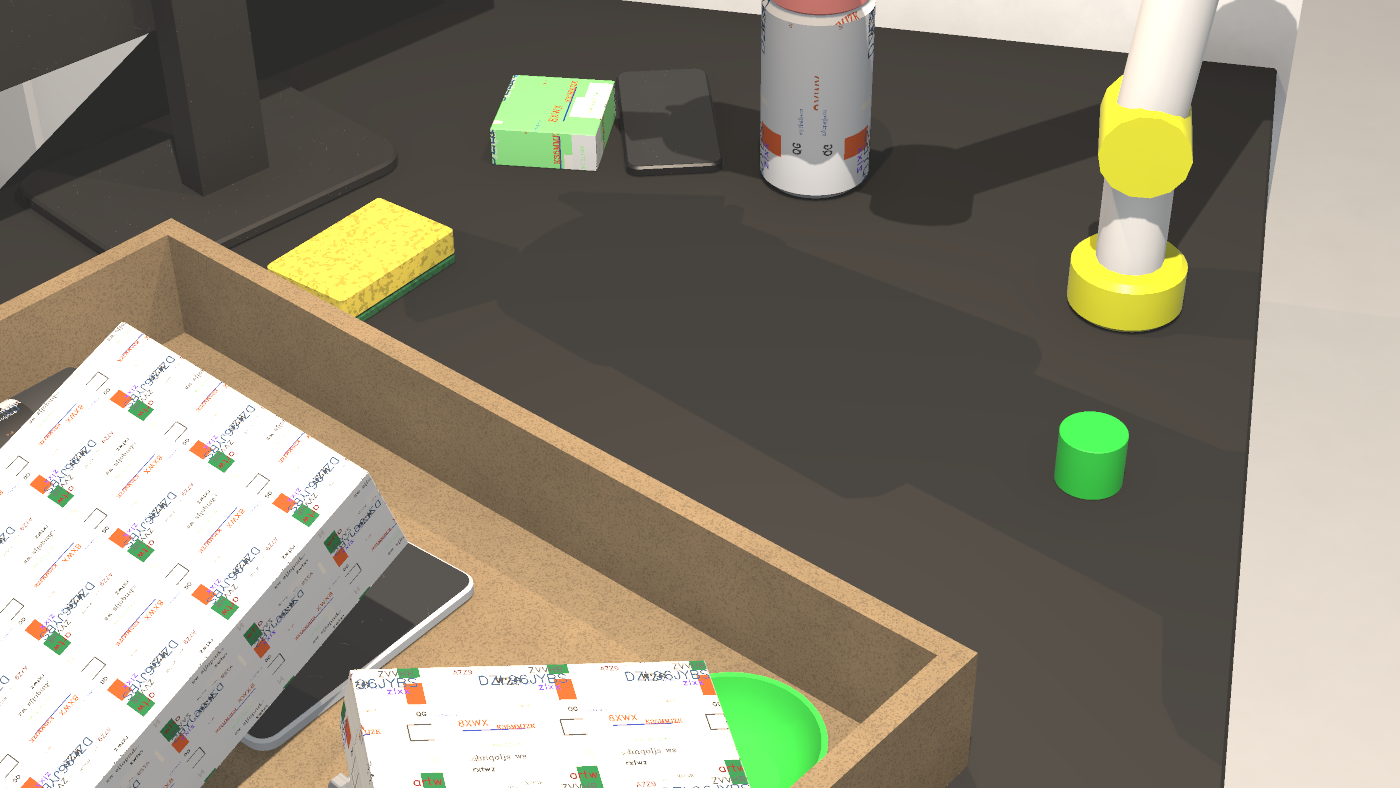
Question: Of the box at x=553, y=123 and pixel x=225, y=621, which has the smaller depth? Reply in plain English.
Answer: Pixel x=225, y=621, it seems.

Question: Looking at this photo, what's the depth of the phone at x=668, y=122, in meters? No need to be exact. Reply in plain English.
Answer: 1.6 m or so.

Question: Quick check: how far is the box at x=553, y=123 from the sponge at x=369, y=258, in meters? No need to be exact. Reply in plain English.
Answer: 0.2 m or so.

Question: Estimate the distance that separates the phone at x=668, y=122 and the monitor at x=214, y=125. Measure in meters. No need to be exact. Reply in plain English.
Answer: Roughly 0.3 m in a straight line.

